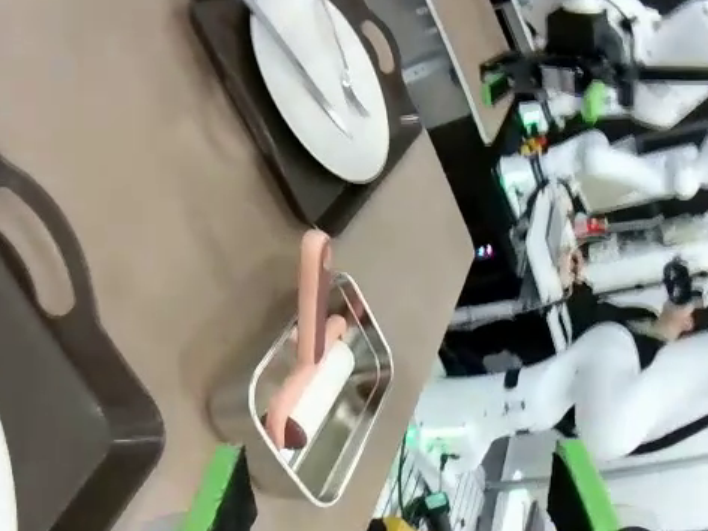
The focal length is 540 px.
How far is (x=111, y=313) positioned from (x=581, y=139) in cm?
180.0

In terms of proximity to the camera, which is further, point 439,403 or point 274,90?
point 439,403

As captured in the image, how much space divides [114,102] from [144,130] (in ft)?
0.108

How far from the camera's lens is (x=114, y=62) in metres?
0.371

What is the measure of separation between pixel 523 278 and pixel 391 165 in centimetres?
138.8

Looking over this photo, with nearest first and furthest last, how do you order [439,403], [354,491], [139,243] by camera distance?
[139,243] < [354,491] < [439,403]

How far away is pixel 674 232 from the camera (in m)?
3.977

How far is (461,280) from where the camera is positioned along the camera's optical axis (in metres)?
0.879

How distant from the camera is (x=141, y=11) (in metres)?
0.404

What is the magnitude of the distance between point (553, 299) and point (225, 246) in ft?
5.671

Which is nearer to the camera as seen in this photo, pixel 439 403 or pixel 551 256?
pixel 439 403

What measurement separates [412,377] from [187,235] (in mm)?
360

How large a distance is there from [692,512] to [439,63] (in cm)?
245.1

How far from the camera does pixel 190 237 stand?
405mm

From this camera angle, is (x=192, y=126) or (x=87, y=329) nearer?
(x=87, y=329)

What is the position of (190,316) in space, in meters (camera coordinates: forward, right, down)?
(0.388, -0.120, 0.036)

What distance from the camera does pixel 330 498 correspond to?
383mm

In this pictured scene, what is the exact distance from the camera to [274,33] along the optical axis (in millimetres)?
525

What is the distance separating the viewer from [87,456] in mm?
282

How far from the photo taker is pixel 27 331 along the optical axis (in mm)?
272

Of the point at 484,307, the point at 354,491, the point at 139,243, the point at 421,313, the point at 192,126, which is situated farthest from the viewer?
the point at 484,307

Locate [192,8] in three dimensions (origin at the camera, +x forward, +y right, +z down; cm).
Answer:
(45.4, -15.2, -23.9)

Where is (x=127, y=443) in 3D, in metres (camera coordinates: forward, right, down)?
(0.300, -0.139, 0.106)
